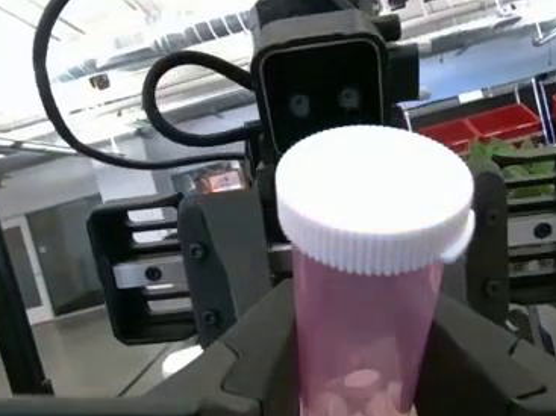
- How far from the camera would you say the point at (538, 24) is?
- 4.83 m.
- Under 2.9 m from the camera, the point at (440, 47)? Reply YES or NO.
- NO.
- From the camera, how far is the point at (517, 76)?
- 4.77 m.
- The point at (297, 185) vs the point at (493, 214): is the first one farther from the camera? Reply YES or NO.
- NO.
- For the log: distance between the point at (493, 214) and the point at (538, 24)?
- 5.65 m.
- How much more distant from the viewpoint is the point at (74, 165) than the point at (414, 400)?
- 5.34 m.
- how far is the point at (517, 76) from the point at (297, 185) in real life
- 5.44 m.
